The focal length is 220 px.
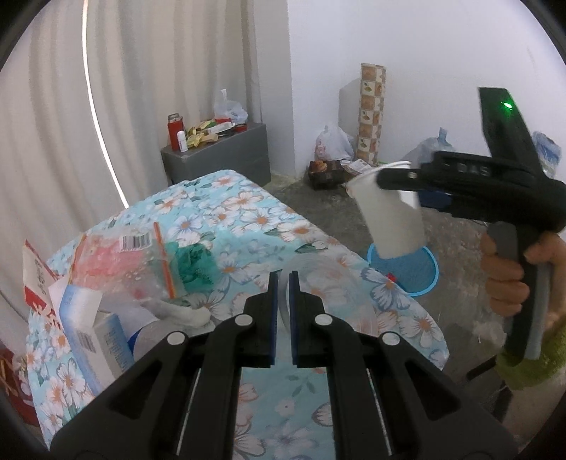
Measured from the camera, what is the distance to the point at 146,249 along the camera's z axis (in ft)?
0.71

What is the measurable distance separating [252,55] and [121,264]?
4.751 ft

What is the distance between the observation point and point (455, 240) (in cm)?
93.4

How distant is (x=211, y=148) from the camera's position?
3.113 feet

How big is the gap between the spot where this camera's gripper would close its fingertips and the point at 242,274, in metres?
0.15

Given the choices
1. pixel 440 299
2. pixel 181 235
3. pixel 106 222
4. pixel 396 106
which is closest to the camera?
pixel 181 235

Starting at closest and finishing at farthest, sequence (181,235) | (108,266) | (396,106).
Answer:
(108,266) → (181,235) → (396,106)

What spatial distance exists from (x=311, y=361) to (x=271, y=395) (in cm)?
14.4

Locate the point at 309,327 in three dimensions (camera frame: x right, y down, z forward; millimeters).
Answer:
(9, 37, 75)

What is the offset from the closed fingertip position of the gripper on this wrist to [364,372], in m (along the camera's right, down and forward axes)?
(0.022, 0.005, -0.083)

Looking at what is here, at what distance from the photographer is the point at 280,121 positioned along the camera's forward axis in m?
1.25

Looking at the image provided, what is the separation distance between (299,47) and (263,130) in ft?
1.85

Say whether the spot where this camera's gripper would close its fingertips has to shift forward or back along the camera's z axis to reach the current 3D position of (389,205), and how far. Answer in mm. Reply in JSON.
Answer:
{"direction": "forward", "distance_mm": 47}

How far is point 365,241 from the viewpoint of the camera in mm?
982

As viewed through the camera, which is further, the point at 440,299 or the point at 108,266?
the point at 440,299

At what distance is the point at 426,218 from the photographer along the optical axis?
1.08 metres

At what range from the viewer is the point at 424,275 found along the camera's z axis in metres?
0.62

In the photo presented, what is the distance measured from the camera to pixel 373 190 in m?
0.18

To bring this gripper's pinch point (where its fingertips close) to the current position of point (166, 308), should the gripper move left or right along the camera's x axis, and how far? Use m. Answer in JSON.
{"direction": "left", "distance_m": 0.123}

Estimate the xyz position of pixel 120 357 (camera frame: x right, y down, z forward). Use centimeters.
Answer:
(-11.9, 9.4, 10.3)

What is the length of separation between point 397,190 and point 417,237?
5.4 cm

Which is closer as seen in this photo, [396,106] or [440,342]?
[440,342]

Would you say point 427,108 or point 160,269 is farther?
point 427,108

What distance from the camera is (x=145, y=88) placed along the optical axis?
0.74 m

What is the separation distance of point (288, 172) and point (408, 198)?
4.372 ft

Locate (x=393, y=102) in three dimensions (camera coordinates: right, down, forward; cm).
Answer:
(74.8, -86.0, 118.0)

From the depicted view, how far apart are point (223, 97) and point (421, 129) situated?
1.29 meters
